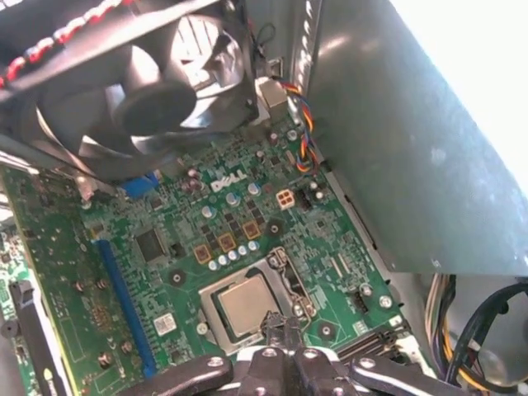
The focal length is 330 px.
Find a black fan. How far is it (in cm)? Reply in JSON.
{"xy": [148, 91], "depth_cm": 13.0}
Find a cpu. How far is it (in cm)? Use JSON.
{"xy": [244, 304], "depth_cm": 21.7}
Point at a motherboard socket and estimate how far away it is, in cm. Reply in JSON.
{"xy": [216, 323], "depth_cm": 21.5}
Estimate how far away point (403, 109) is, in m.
0.123
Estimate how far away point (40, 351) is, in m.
0.152
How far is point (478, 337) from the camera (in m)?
0.215
